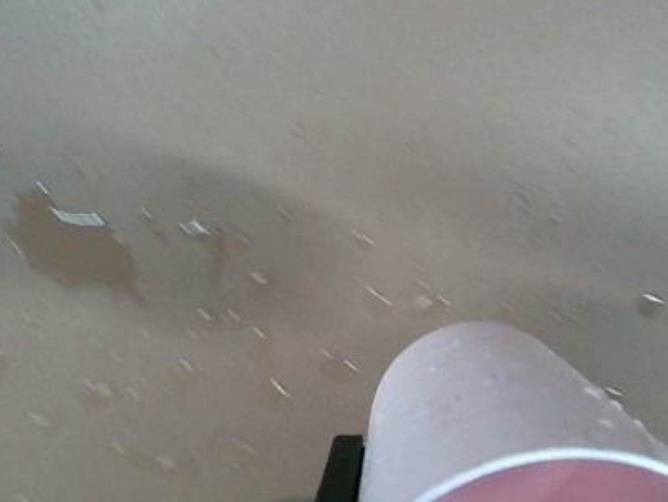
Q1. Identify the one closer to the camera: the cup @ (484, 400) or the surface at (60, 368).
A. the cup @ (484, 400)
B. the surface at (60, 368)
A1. A

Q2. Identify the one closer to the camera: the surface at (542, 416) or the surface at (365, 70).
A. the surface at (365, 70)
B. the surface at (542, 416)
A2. B

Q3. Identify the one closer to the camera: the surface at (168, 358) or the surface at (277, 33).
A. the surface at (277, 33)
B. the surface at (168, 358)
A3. A

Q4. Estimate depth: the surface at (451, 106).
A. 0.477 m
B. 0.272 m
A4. B

